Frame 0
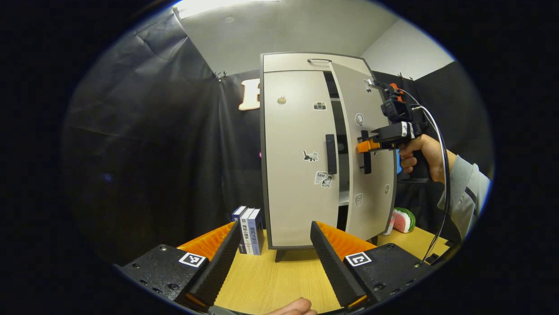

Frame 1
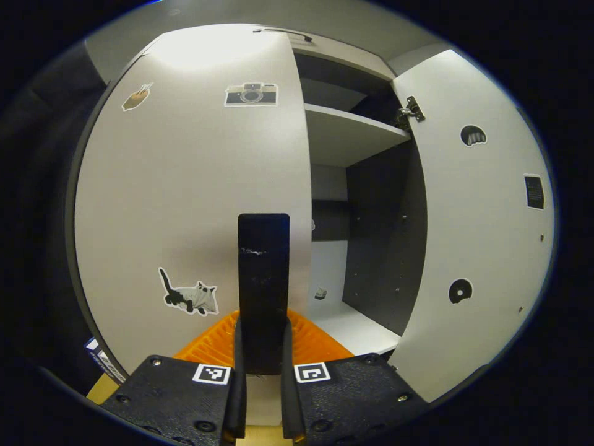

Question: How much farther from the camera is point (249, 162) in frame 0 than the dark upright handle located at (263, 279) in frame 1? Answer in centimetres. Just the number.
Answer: 87.2

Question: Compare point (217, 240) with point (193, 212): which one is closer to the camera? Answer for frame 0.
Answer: point (217, 240)

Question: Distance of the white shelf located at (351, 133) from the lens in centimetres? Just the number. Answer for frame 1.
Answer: 31.7

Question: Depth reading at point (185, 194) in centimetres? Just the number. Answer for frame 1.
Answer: 14.3

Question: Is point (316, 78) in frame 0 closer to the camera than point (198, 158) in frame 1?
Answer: no

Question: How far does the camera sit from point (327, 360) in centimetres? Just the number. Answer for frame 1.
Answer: 7.4

